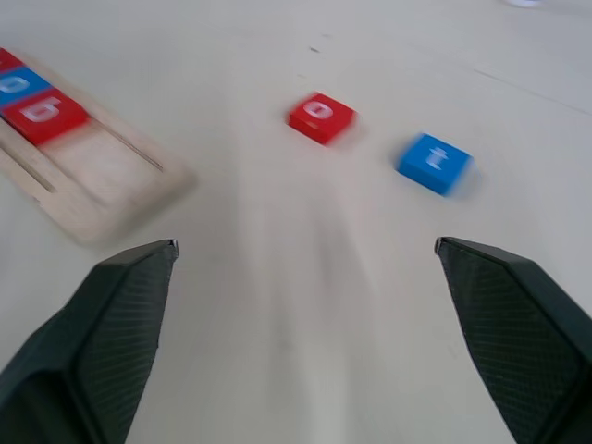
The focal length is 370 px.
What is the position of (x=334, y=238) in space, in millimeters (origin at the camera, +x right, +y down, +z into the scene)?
(23, 8, 189)

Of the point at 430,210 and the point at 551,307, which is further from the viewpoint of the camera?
the point at 430,210

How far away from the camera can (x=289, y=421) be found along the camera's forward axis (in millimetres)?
136

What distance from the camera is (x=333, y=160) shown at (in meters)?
0.23

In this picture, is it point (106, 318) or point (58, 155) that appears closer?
point (106, 318)

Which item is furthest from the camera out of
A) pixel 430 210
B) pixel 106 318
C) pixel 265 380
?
pixel 430 210

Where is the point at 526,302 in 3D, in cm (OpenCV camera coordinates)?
(4.4, 1.5, 6.7)

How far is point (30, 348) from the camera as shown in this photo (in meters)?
0.06

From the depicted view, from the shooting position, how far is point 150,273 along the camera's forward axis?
83mm

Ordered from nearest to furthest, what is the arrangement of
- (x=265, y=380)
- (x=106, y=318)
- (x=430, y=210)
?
(x=106, y=318)
(x=265, y=380)
(x=430, y=210)

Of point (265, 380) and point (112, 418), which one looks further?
point (265, 380)

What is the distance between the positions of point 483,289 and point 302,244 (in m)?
0.11

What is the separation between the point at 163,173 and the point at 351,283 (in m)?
0.11

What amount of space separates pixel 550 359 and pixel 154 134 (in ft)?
0.71

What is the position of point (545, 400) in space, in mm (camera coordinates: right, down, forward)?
(44, 31, 62)

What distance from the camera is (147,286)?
0.08 metres

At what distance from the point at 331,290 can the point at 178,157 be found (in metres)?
0.11

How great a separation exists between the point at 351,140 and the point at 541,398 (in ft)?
0.64

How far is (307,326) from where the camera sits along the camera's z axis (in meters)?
0.16

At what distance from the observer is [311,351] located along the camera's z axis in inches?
6.02

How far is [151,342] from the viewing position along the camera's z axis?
82 mm

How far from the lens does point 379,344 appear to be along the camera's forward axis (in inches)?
6.04

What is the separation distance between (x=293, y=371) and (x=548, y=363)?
10.3cm
